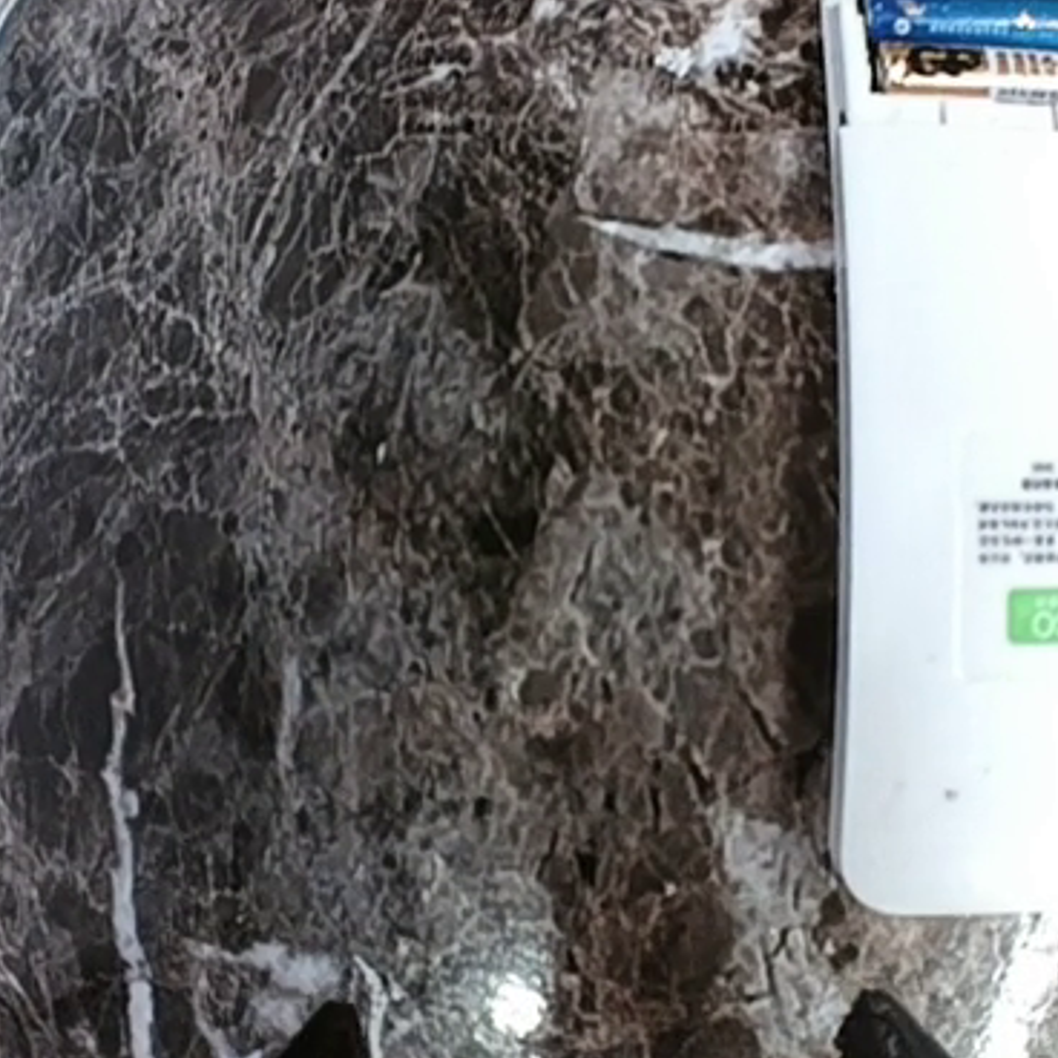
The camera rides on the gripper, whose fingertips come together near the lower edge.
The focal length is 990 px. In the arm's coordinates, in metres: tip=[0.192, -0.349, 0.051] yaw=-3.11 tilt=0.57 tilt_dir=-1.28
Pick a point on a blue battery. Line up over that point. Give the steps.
Blue battery: pixel (901, 15)
Spot straight below the gripper: (653, 941)
Error right in the image ≈ 0.042 m
Error up in the image ≈ 0.129 m
Image right, in the arm's axes = (cos(yaw), sin(yaw)) = (cos(-3.11), sin(-3.11)) = (-1.000, -0.032)
Image up, in the arm's axes = (-sin(yaw), cos(yaw)) = (0.032, -1.000)
Move = error right · image right + error up · image up = 0.042 · (-1.000, -0.032) + 0.129 · (0.032, -1.000) = (-0.038, -0.130) m
Goal = tip + move = (0.192, -0.349) + (-0.038, -0.130) = (0.154, -0.479) m
Length of the move = √((-0.038)² + (-0.130)²) = 0.135 m
Lined up before the move (within 0.02 m)? 0.135 ≥ 0.02, so no
